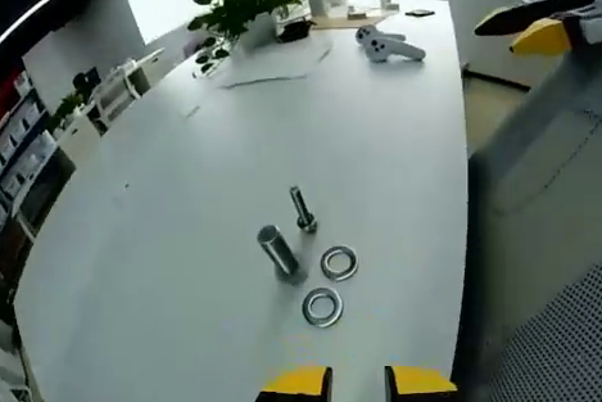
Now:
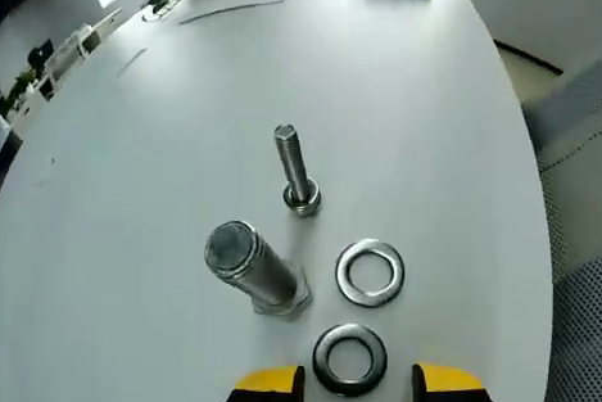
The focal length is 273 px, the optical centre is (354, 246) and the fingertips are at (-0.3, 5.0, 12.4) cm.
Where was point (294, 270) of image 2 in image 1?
[298, 259]
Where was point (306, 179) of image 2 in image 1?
[307, 213]
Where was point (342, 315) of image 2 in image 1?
[321, 284]
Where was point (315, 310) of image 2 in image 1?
[306, 280]
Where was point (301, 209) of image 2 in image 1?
[306, 228]
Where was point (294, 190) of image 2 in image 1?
[302, 219]
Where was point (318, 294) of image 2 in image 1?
[309, 271]
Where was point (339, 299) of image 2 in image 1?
[320, 275]
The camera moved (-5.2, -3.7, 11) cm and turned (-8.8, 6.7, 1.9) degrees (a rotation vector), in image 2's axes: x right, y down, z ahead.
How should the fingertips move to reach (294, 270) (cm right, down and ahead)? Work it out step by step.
Same point in image 1: (298, 259)
Lens distortion: small
Corrected for the turn = (298, 259) rotated by (8.8, -6.7, -1.9) degrees = (263, 219)
Disparity in y = 219 - 270 = -51 px
Pixels from centre = 219 - 246 = -27 px
Depth = (focal length * move down - pixels from centre * move ahead) / disparity = (273 * (-3.7) - (-27) * 11) / (-51) = (-1010.1 - (-297)) / (-51) = -713.1 / (-51) = 14.0 cm
Right of the camera = (x - centre x) * depth / focal length = (294 - 354) * 14.0 / 273 = -3.1 cm
Down from the camera = (y - centre y) * depth / focal length = (270 - 246) * 14.0 / 273 = 1.2 cm
From the fingertips = (right, down, depth) - fingertips = (-3.1, 1.2, 14.0) - (-0.3, 5.0, 12.4) = (-2.8, -3.8, 1.6) cm
If I closed now, would that point be between the fingertips? no
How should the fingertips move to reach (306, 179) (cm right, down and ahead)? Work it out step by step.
Same point in image 1: (307, 213)
Lens distortion: small
Corrected for the turn = (307, 213) rotated by (8.8, -6.7, -1.9) degrees = (269, 170)
Disparity in x = 269 - 306 = -37 px
Pixels from centre = 269 - 354 = -85 px
Depth = (focal length * move right - pixels from centre * move ahead) / disparity = (273 * (-5.2) - (-85) * 11) / (-37) = (-1419.6 - (-935)) / (-37) = -484.6 / (-37) = 13.1 cm
Right of the camera = (x - centre x) * depth / focal length = (306 - 354) * 13.1 / 273 = -2.3 cm
Down from the camera = (y - centre y) * depth / focal length = (179 - 246) * 13.1 / 273 = -3.2 cm
From the fingertips = (right, down, depth) - fingertips = (-2.3, -3.2, 13.1) - (-0.3, 5.0, 12.4) = (-2.0, -8.2, 0.7) cm
If I closed now, would that point be between the fingertips? no
